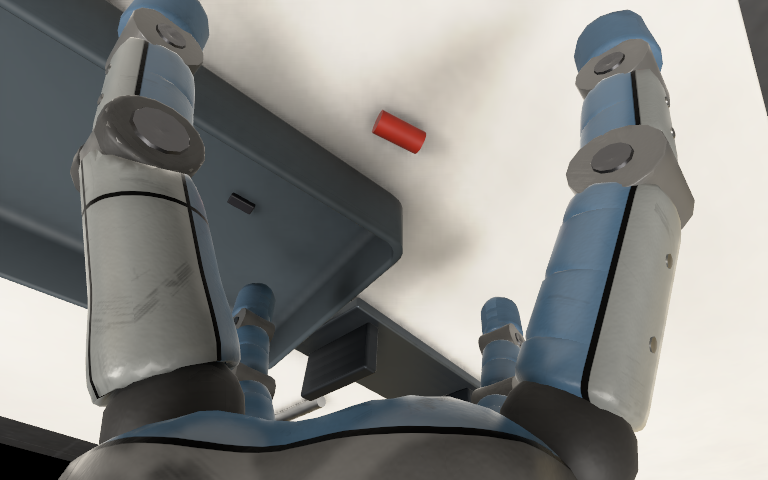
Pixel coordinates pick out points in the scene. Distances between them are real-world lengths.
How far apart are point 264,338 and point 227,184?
0.261ft

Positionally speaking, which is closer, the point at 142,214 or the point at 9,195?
the point at 142,214

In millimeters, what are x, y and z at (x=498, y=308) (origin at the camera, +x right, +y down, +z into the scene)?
(47, 28, 151)

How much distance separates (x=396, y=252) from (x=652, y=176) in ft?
0.360

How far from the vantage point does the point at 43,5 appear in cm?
10.7

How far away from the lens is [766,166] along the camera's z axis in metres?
0.164

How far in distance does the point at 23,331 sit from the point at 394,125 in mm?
315

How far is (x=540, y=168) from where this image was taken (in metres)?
0.168

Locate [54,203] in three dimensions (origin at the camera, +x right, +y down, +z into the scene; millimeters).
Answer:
(-164, -18, 186)

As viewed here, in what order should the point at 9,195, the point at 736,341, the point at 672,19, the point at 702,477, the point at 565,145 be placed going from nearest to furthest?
the point at 672,19 → the point at 565,145 → the point at 9,195 → the point at 736,341 → the point at 702,477

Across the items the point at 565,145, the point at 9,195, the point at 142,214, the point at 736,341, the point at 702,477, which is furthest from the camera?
the point at 702,477

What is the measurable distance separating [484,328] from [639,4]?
126mm

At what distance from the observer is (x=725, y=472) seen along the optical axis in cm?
41.5

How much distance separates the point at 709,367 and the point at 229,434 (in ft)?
1.163

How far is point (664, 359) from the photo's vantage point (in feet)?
0.879

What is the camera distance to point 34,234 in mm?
194

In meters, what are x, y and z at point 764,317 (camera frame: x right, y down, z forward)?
(0.238, 0.049, 0.233)

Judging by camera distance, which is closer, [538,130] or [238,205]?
[538,130]

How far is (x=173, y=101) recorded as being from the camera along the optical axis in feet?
0.213

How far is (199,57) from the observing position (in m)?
0.078

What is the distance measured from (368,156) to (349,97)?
0.089 ft

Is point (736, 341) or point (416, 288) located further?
point (736, 341)

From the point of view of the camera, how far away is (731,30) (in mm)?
129
